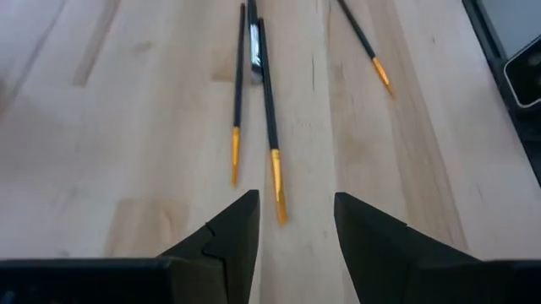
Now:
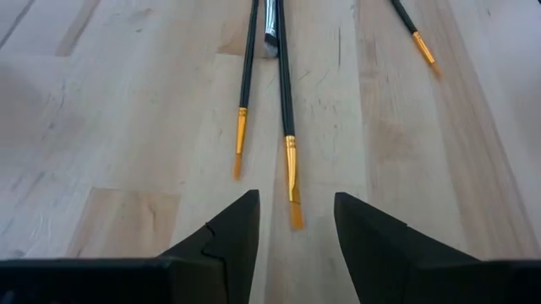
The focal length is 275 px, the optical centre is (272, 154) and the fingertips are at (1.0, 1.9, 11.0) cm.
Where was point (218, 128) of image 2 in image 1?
[217, 147]
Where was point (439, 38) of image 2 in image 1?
[394, 61]
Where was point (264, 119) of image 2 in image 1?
[253, 135]
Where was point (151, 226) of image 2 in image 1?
[169, 229]
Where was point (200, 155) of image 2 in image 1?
[203, 168]
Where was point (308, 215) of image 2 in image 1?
[291, 214]
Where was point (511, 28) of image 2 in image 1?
[451, 52]
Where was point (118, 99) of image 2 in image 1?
[131, 123]
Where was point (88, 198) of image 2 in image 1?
[115, 208]
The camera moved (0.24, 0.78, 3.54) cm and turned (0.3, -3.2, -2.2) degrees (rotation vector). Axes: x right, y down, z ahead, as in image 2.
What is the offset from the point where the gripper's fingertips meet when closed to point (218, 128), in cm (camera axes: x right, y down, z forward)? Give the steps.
Same point in image 1: (217, 147)
Lens distortion: small, but the shift is too small to rely on once the turn is undone
Depth by eye ≈ 14.7 cm
Right of the camera = (x - centre x) · depth / focal length = (218 - 272) · 14.7 / 275 = -2.9 cm
Down from the camera = (y - centre y) · depth / focal length = (128 - 154) · 14.7 / 275 = -1.4 cm
From the fingertips = (right, down, depth) - fingertips = (-2.9, -1.4, 14.7) - (1.0, 1.9, 11.0) = (-3.9, -3.3, 3.7) cm
Between the fingers? no
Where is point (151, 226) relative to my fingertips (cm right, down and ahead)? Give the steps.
Same point in image 1: (169, 229)
Lens distortion: small
Corrected for the turn = (169, 229) rotated by (-0.3, 3.2, 2.2) degrees = (183, 225)
Parallax in x = 183 - 151 = 32 px
Pixels from centre = 183 - 272 = -89 px
Depth = (focal length · move right - pixels from centre · move ahead) / parallax = (275 · 0.24 - (-89) · 3.54) / 32 = (66 - (-315.06)) / 32 = 381.06 / 32 = 11.9 cm
Right of the camera = (x - centre x) · depth / focal length = (151 - 272) · 11.9 / 275 = -5.2 cm
Down from the camera = (y - centre y) · depth / focal length = (226 - 154) · 11.9 / 275 = 3.1 cm
From the fingertips = (right, down, depth) - fingertips = (-5.2, 3.1, 11.9) - (1.0, 1.9, 11.0) = (-6.2, 1.2, 0.9) cm
Between the fingers? no
